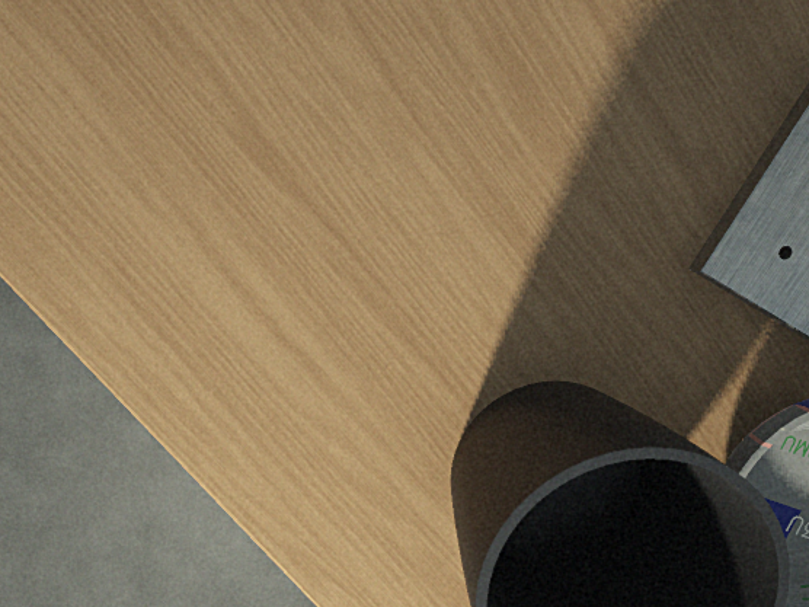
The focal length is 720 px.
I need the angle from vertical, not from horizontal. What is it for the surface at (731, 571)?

~3 deg.

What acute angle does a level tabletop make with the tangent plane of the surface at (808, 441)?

~0 deg.

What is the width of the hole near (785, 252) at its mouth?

~0.5 centimeters.

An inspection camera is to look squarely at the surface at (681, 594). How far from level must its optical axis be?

~4 deg.

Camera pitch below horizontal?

~78 deg.

